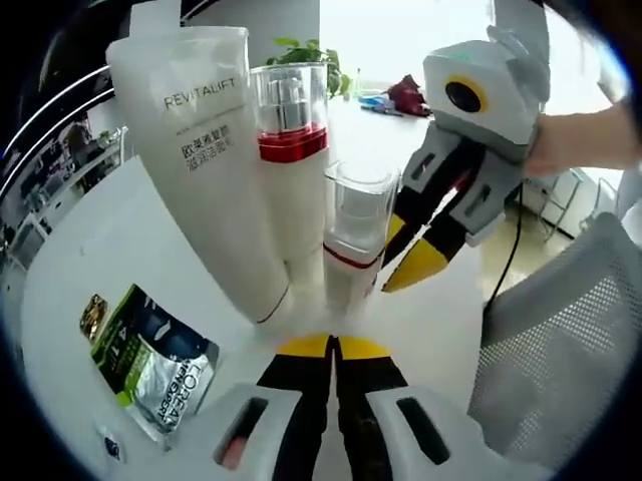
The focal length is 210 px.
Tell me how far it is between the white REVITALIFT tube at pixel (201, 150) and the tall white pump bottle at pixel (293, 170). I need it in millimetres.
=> Best guess: 48 millimeters.
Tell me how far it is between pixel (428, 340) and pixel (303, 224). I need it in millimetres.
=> Best guess: 134 millimeters.
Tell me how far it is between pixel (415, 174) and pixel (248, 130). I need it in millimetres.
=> Best guess: 118 millimeters.
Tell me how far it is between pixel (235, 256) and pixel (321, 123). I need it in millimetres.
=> Best guess: 81 millimeters.
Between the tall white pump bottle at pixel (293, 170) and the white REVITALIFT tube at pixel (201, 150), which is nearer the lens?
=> That's the white REVITALIFT tube.
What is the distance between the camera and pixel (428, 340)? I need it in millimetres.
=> Maybe 144 millimeters.
